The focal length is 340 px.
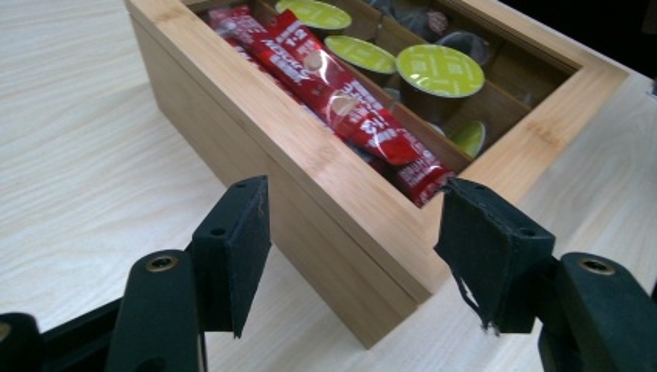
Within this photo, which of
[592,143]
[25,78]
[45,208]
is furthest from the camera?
[592,143]

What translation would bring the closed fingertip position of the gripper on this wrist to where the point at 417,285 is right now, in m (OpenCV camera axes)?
(0.021, 0.026, 0.001)

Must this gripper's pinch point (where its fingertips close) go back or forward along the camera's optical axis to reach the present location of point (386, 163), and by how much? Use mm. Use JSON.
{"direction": "forward", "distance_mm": 52}

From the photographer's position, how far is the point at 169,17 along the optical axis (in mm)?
184

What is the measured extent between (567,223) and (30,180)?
0.369 meters

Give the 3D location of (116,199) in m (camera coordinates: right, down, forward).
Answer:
(-0.132, 0.008, 0.209)

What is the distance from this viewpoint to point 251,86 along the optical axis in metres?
0.160

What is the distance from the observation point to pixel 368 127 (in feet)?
0.554

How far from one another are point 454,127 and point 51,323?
0.845 feet

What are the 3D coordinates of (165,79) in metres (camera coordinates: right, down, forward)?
(-0.104, -0.068, 0.213)

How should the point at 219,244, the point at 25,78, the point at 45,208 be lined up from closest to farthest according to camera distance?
the point at 219,244 → the point at 45,208 → the point at 25,78

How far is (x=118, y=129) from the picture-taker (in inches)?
9.53

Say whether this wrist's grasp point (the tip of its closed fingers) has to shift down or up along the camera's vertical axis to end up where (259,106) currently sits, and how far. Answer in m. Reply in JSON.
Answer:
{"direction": "up", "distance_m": 0.044}

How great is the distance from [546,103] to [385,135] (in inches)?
3.76

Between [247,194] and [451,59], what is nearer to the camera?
[247,194]

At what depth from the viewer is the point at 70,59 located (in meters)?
0.280

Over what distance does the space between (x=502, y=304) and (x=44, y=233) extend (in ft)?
0.761

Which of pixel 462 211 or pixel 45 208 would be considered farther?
pixel 45 208

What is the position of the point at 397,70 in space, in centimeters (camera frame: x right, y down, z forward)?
(4.3, -7.2, 21.0)

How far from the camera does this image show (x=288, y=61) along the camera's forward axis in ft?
0.610

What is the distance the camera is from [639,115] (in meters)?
0.353

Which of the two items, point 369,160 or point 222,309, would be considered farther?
point 369,160

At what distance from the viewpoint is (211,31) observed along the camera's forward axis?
18.1 cm

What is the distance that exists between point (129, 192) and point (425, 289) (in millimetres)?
191

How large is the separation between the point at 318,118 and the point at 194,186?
0.333 feet

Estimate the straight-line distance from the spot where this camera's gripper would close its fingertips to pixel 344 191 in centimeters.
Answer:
1.8

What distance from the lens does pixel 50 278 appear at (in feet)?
0.579
